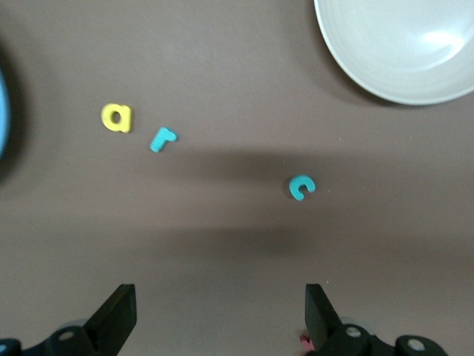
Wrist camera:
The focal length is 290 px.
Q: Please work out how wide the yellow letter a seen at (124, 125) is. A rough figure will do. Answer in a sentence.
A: The yellow letter a seen at (124, 125) has a width of 3 cm.
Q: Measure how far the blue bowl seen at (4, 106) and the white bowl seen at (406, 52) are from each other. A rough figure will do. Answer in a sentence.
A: The blue bowl seen at (4, 106) and the white bowl seen at (406, 52) are 35 cm apart.
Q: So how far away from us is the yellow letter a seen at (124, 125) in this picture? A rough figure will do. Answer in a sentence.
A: The depth at the yellow letter a seen at (124, 125) is 27 cm.
